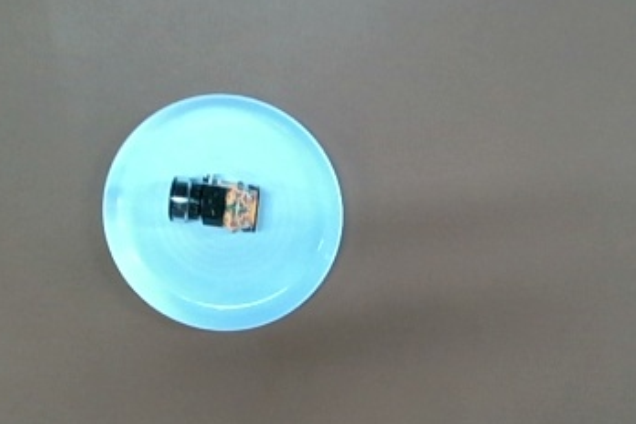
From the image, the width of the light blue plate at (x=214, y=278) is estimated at 19 cm.
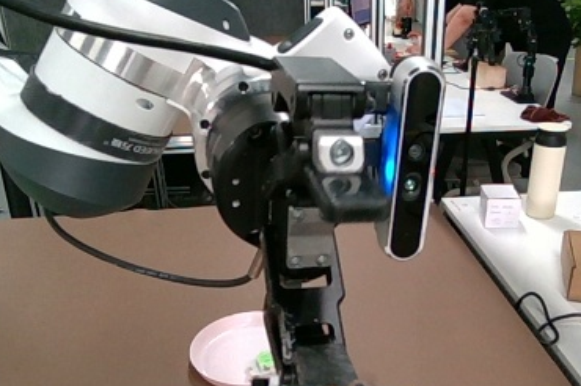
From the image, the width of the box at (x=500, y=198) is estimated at 9 cm.
